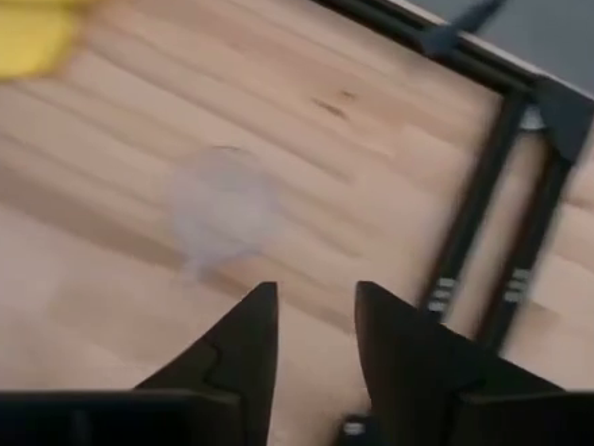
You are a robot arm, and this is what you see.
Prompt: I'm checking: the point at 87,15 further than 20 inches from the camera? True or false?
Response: False.

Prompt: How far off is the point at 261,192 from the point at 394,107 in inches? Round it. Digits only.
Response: 5

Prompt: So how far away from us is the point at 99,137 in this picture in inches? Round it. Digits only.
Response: 14

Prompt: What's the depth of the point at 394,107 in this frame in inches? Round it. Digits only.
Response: 15

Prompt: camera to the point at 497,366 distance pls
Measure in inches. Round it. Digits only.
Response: 3

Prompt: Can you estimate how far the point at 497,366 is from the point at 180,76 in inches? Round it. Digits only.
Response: 14

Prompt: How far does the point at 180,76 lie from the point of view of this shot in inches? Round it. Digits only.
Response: 15

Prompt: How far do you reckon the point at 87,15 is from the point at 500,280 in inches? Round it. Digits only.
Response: 16

